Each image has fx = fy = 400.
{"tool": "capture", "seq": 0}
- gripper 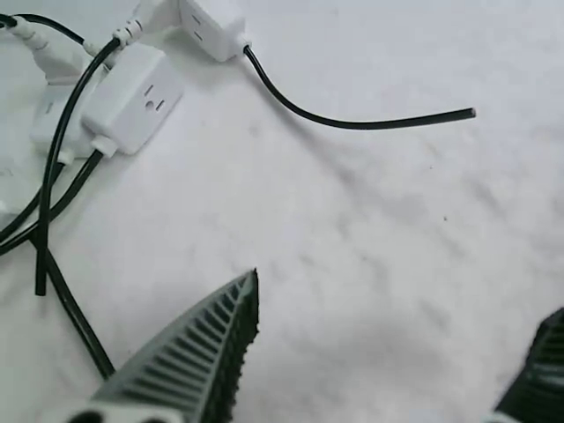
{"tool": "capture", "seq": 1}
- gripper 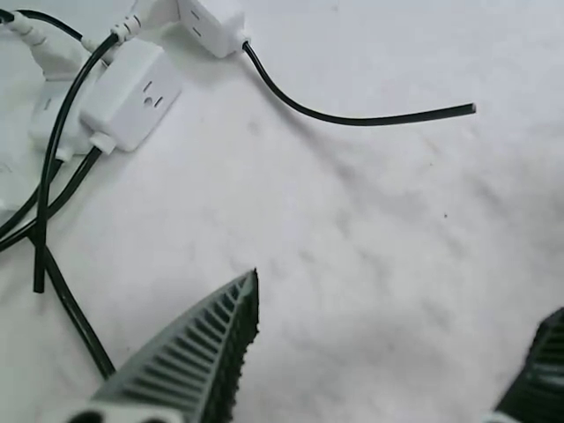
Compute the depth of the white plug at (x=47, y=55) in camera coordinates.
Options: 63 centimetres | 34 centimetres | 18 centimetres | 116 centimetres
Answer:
18 centimetres
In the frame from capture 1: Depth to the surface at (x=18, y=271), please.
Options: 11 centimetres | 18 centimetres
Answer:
18 centimetres
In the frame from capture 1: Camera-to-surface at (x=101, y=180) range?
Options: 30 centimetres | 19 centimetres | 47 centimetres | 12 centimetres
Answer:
19 centimetres
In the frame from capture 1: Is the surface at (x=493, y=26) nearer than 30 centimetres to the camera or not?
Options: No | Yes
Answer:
Yes
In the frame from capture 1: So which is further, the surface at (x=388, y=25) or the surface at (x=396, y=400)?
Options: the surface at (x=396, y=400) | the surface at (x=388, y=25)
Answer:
the surface at (x=388, y=25)
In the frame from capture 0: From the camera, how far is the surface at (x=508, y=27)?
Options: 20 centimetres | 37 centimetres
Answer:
20 centimetres
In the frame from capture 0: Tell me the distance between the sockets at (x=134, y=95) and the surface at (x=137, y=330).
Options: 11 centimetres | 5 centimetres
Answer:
11 centimetres
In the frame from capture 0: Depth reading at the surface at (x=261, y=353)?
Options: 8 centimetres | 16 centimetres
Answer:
16 centimetres
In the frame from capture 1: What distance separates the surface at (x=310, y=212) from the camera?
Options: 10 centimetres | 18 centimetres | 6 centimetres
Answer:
18 centimetres
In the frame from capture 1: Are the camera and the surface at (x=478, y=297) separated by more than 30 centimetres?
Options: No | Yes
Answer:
No
